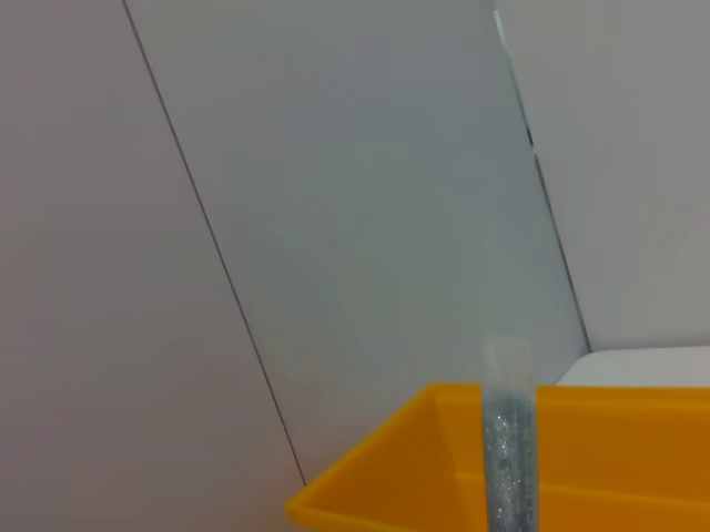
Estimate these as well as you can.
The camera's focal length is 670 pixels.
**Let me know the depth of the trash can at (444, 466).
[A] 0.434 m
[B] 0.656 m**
A

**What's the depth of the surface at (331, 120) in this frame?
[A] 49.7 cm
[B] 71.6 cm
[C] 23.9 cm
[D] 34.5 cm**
A

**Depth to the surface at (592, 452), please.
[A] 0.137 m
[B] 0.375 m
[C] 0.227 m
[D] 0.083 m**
B

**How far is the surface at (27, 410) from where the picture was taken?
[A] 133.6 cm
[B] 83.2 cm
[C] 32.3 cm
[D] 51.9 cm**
C

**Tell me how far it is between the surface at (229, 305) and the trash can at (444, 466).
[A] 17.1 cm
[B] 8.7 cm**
A

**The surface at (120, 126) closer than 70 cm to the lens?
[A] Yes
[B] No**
A

